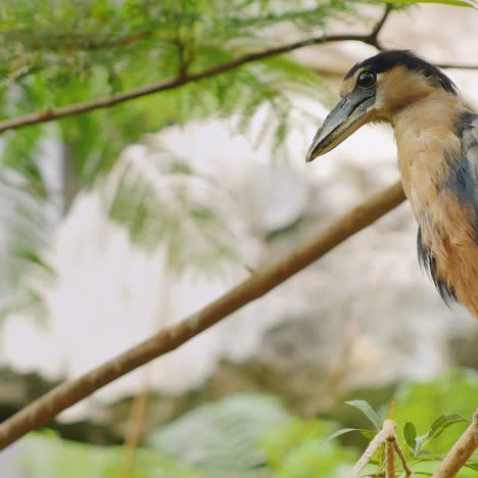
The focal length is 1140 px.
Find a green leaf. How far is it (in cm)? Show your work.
Pixel: (349, 430)
Edge pixels: (322, 442), (376, 432)
Size in pixels = sqrt((376 - 322)^2 + (442 - 432)^2) = 55 px
Actual size: about 4.5 cm
Depth = focal length * actual size / size in pixels = 1140 * 4.5 / 55 = 93.3 cm
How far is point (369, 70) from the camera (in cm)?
123.0
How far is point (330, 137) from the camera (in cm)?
115.0
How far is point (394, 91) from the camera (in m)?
1.228
